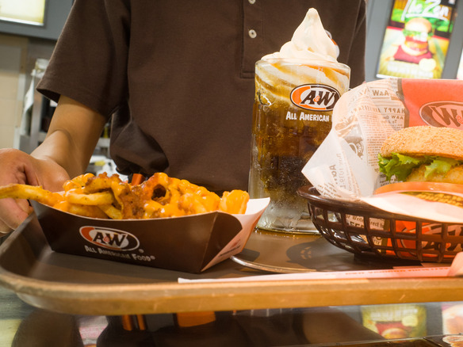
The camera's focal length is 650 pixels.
The root beer float and the tomato slice: which is further from the camera? Answer: root beer float
Which is the more faraway one, the sandwich @ (446, 161) or the black plastic basket? Answer: sandwich
Where along the depth axis is the sesame-free top bun @ (448, 146), counting from the camera (cm)? Round it. Number only. Answer: 51
